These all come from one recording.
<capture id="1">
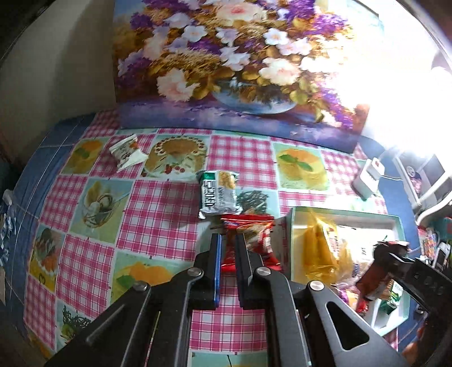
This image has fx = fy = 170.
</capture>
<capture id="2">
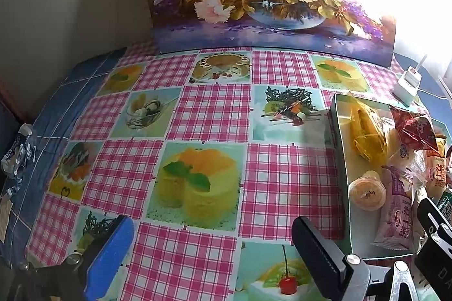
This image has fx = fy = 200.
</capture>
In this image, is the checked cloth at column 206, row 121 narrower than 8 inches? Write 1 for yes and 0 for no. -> 1
